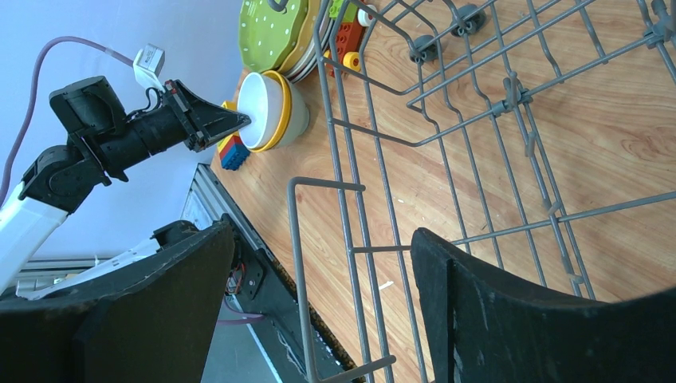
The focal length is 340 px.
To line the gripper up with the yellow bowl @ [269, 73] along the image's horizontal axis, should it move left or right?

Left

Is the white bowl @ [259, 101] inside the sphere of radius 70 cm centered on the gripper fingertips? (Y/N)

Y

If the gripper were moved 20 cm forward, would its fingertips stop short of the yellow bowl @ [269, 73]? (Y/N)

Y

